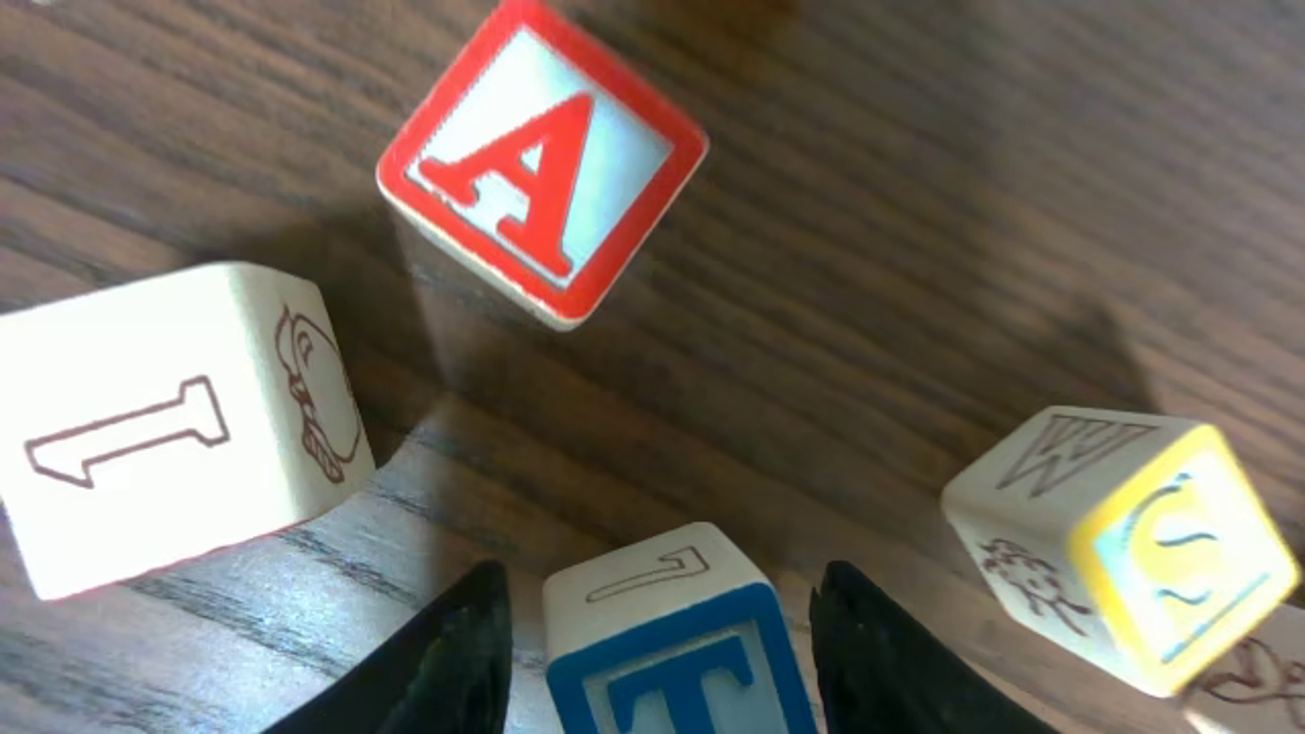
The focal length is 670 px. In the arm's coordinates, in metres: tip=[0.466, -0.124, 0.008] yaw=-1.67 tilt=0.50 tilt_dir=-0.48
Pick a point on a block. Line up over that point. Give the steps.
Block: at (184, 437)
Going straight down, the gripper lands at: (651, 601)
Error right in the picture ≈ -0.054 m
Error up in the picture ≈ 0.026 m
Picture right, in the arm's axes = (cos(yaw), sin(yaw)) = (cos(-1.67), sin(-1.67)) = (-0.099, -0.995)
Picture up, in the arm's axes = (-sin(yaw), cos(yaw)) = (0.995, -0.099)
Move = error right × picture right + error up × picture up = -0.054 × (-0.099, -0.995) + 0.026 × (0.995, -0.099) = (0.031, 0.051) m
New position = tip + move = (0.466, -0.124) + (0.031, 0.051) = (0.497, -0.073) m
Distance to move = √(0.031² + 0.051²) = 0.060 m
Lined up before the move (within 0.02 m)? 0.060 ≥ 0.02, so no
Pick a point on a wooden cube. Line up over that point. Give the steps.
Wooden cube: at (1248, 694)
Going straight down, the gripper lands at: (651, 601)
Error right in the picture ≈ 0.113 m
Error up in the picture ≈ -0.026 m
Picture right, in the arm's axes = (cos(yaw), sin(yaw)) = (cos(-1.67), sin(-1.67)) = (-0.099, -0.995)
Picture up, in the arm's axes = (-sin(yaw), cos(yaw)) = (0.995, -0.099)
Move = error right × picture right + error up × picture up = 0.113 × (-0.099, -0.995) + (-0.026) × (0.995, -0.099) = (-0.037, -0.110) m
New position = tip + move = (0.466, -0.124) + (-0.037, -0.110) = (0.429, -0.234) m
Distance to move = √((-0.037)² + (-0.110)²) = 0.116 m
Lined up before the move (within 0.02 m)? 0.116 ≥ 0.02, so no
